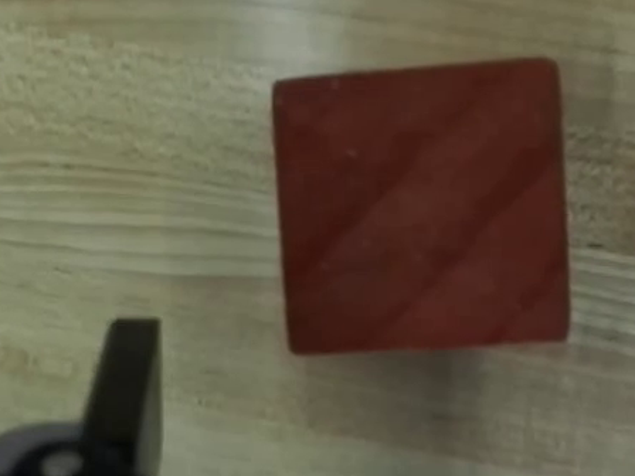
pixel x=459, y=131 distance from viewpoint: 0.174 m
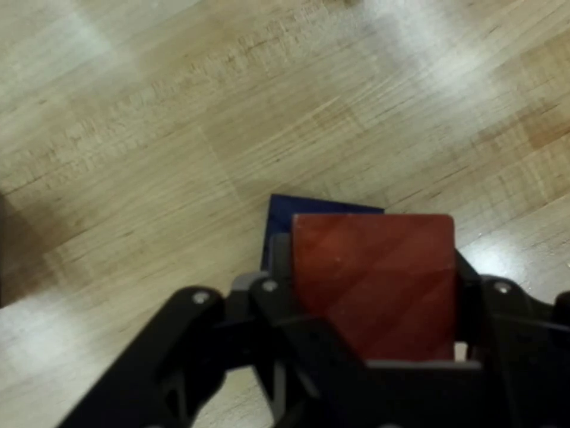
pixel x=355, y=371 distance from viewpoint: 0.083 m
